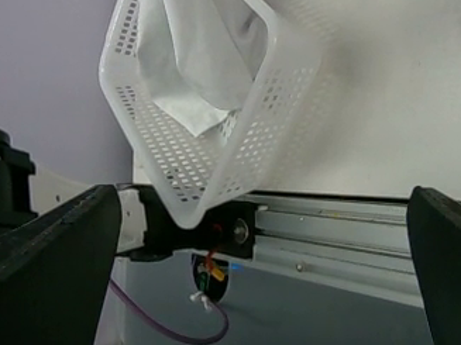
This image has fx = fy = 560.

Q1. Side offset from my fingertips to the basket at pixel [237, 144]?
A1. Left: 2.3 centimeters.

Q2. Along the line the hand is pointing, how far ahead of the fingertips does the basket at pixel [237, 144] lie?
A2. 25.4 centimeters.

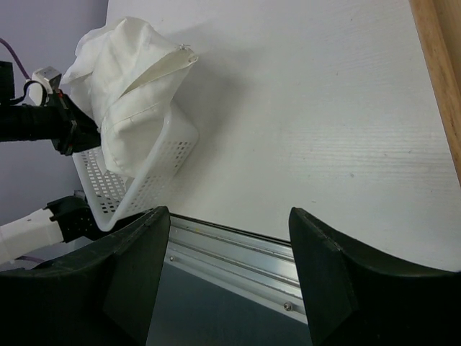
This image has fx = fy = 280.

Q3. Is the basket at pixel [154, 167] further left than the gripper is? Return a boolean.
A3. True

